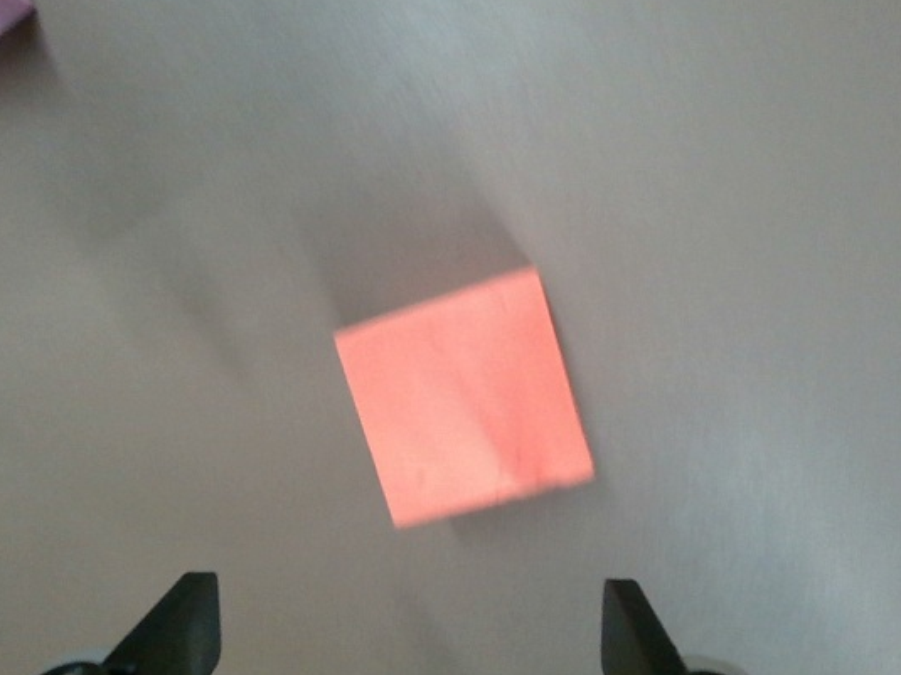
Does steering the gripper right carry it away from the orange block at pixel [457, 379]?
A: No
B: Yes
A
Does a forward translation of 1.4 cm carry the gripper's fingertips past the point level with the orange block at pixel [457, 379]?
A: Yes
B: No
B
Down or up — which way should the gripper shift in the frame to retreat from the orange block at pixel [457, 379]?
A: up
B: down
B
